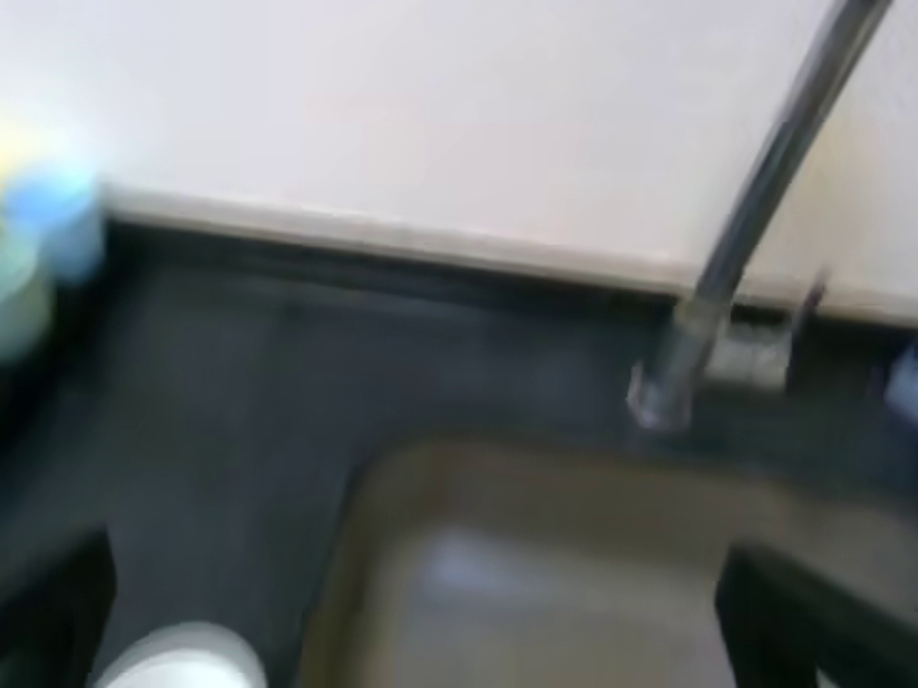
How far is the faucet seen at 748,249 from where the fingertips are, in centimetres? Leave out the unit.
35
